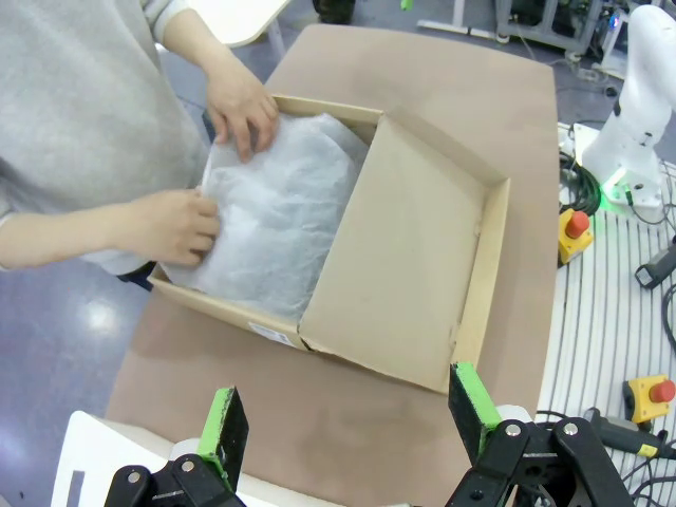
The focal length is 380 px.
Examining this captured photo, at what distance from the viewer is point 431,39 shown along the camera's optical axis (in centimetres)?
73.2

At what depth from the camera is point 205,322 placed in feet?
1.72

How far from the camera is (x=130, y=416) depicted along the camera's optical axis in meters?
0.48

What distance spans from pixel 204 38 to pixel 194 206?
27.3 centimetres

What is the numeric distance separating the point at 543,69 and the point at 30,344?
2.37m

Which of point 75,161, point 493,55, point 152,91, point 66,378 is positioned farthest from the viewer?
point 66,378

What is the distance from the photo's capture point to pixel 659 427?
450 millimetres

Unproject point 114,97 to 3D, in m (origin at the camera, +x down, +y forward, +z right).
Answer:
(-0.241, 0.420, -0.318)

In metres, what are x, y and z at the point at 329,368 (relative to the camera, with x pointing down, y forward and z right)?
(0.124, 0.486, -0.022)

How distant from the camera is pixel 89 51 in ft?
1.15

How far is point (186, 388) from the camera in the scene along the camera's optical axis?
48.9 centimetres

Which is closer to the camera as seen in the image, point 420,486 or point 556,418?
point 420,486

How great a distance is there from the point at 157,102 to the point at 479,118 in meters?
0.55

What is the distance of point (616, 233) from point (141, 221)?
80.6cm

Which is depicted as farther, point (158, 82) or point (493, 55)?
point (493, 55)

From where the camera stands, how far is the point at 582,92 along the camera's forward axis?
5.833 feet

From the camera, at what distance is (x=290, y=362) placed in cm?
49.3
